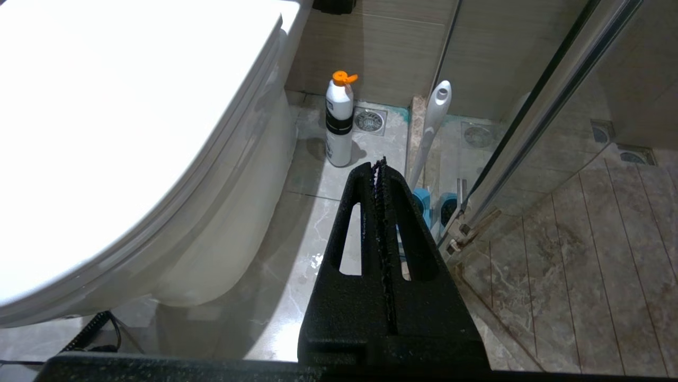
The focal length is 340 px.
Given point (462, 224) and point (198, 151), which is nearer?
point (198, 151)

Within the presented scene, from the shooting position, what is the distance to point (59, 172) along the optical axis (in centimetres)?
35.1

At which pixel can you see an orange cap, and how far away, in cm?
(340,78), 71.1 cm

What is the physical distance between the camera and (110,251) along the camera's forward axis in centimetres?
31.8

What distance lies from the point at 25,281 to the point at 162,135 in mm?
182

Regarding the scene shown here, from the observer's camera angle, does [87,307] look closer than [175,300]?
Yes

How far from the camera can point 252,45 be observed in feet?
1.51

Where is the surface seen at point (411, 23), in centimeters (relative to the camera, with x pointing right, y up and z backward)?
(17.8, 41.2, -82.2)

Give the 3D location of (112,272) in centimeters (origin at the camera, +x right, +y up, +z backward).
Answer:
(-22.3, -7.9, -33.4)

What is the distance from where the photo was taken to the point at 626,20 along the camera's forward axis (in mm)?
214

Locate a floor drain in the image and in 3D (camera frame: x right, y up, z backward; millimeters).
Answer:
[368, 121], at (89, 212, -1013)

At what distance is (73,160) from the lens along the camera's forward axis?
1.178 ft

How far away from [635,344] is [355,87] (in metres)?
0.91

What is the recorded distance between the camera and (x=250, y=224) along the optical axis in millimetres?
742

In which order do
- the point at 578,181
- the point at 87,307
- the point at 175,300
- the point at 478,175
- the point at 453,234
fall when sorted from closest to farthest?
1. the point at 87,307
2. the point at 478,175
3. the point at 453,234
4. the point at 175,300
5. the point at 578,181

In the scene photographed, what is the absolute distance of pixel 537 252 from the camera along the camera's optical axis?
790mm

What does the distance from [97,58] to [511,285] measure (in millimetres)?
843

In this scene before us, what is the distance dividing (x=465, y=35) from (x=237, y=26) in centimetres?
49.4

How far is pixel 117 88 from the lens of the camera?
0.41 metres
